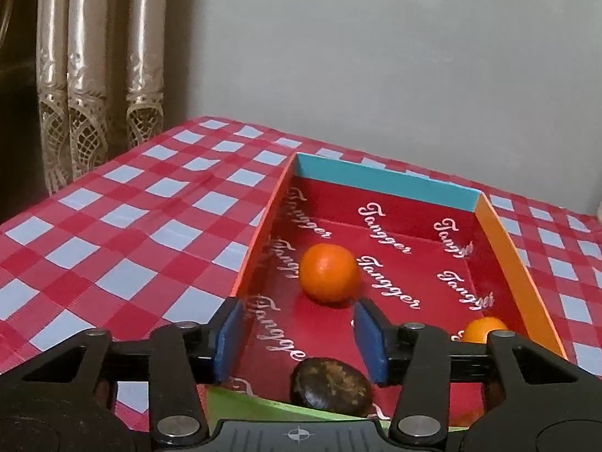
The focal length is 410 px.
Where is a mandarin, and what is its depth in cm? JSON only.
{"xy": [327, 272], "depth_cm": 24.2}
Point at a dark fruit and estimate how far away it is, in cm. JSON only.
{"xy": [329, 383], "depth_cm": 17.3}
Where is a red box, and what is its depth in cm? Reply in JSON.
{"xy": [508, 252], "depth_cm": 25.3}
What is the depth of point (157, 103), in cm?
57.8
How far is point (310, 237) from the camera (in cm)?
32.4
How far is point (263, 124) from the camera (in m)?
0.60
